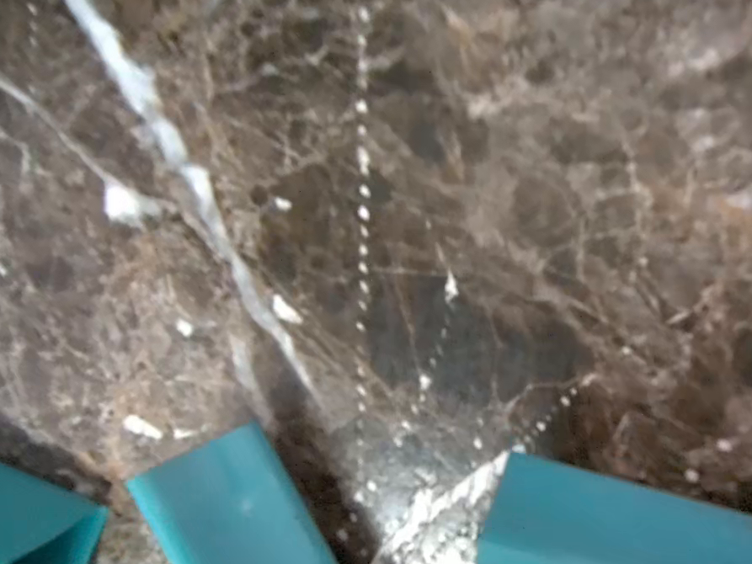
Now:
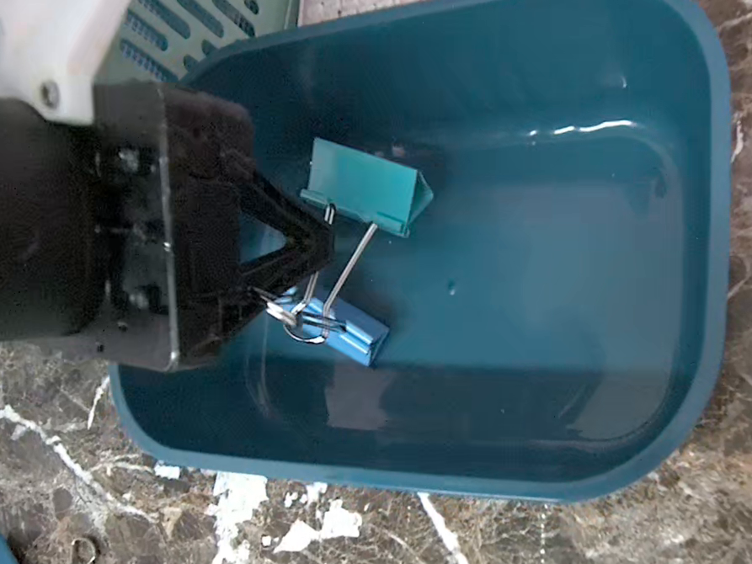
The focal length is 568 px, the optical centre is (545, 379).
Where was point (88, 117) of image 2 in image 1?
out of view
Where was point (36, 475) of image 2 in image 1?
out of view
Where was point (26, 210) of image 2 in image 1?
out of view
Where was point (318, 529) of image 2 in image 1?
out of view
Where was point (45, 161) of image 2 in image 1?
out of view
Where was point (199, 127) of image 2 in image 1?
moved
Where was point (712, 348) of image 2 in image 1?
out of view
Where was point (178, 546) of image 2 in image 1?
out of view
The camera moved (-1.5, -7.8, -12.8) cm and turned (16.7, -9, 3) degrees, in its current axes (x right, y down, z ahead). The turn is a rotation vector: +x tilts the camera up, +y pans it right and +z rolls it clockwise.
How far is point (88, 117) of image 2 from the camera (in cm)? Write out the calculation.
In image 1: out of view, so can't triangulate
Estimated depth ~ 13.6 cm
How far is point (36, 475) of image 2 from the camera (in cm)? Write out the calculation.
In image 1: out of view, so can't triangulate
Estimated depth ~ 33.5 cm
